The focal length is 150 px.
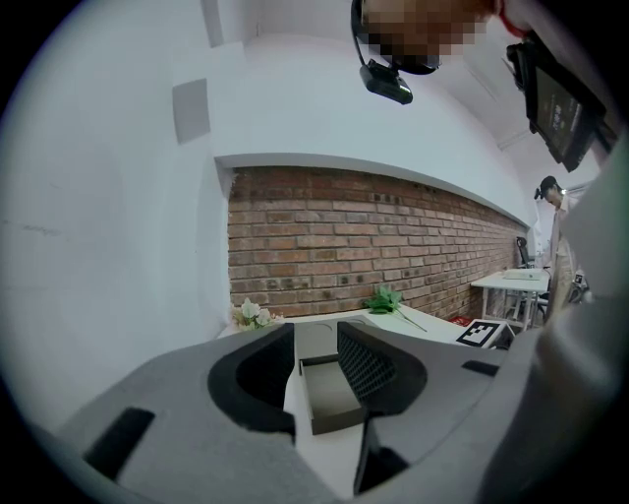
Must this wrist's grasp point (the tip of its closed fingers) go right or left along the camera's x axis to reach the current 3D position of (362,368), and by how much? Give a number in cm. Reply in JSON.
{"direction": "right", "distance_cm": 1.8}

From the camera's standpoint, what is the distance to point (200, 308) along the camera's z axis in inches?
14.77

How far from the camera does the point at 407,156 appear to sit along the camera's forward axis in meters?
0.617

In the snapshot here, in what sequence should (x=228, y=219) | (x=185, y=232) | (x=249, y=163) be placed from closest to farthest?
1. (x=185, y=232)
2. (x=249, y=163)
3. (x=228, y=219)

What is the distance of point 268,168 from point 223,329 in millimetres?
736

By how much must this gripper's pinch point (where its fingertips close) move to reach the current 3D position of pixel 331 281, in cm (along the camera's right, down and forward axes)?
(6.9, 8.6, 55.1)

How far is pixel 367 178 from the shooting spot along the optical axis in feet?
2.421

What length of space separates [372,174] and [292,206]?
1.615 ft

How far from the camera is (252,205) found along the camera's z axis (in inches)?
24.58

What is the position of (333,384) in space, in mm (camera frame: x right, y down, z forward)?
(39, 275, 241)

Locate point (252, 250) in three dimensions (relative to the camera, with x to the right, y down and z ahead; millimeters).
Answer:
(-271, 0, 610)

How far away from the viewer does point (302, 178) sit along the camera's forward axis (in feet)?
2.211

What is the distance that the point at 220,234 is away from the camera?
550 millimetres

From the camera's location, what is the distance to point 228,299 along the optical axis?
0.564 m

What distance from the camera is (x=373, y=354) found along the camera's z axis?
0.194 feet

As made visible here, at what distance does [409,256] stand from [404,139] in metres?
0.656

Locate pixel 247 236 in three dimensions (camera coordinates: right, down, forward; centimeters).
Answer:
(-29.5, -6.0, 61.1)

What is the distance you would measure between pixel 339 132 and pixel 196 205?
640 millimetres

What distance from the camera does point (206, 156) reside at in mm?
411

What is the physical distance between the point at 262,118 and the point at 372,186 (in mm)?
633

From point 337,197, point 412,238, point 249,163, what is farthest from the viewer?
point 412,238

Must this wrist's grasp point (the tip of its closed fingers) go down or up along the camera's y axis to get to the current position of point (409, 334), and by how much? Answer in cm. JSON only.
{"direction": "down", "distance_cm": 21.9}

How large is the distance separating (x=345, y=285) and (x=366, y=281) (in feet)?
0.361

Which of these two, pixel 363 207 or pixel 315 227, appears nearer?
pixel 315 227

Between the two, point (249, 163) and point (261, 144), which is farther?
point (249, 163)

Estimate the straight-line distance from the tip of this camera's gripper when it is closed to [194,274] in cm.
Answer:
45.9
